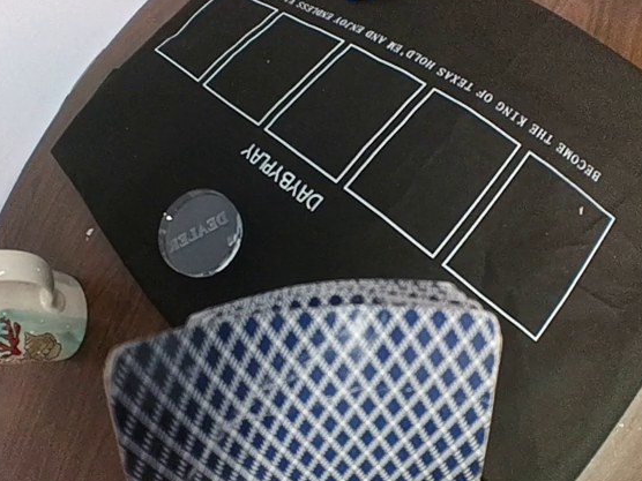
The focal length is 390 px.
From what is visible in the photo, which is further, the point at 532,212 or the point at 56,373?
the point at 56,373

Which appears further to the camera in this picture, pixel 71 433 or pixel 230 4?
pixel 230 4

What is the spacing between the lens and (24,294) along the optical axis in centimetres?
21.0

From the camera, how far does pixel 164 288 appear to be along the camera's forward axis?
0.835 feet

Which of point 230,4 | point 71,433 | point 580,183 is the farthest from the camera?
point 230,4

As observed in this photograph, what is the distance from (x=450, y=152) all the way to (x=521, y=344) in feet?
0.41

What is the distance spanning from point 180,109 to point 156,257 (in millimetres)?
122

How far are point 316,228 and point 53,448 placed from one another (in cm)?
30.4

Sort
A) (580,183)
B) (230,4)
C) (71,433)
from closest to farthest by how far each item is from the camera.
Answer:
(580,183), (71,433), (230,4)

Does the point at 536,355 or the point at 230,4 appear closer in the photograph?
the point at 536,355

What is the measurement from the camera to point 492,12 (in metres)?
0.25

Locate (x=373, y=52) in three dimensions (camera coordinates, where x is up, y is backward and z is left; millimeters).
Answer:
(141, -266, -38)

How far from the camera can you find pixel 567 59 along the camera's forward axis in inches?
8.88

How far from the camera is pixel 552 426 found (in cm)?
17.1

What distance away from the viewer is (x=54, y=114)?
363 mm

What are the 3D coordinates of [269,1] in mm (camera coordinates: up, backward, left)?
(216, -305, 48)

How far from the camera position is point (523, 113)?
0.738ft

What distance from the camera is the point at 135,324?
261 mm

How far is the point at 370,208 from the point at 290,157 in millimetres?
66

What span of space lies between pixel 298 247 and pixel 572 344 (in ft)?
0.57

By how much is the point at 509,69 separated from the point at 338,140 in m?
0.13

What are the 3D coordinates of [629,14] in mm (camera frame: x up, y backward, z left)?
(204, -225, -266)

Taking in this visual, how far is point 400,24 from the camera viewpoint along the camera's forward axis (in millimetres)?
267
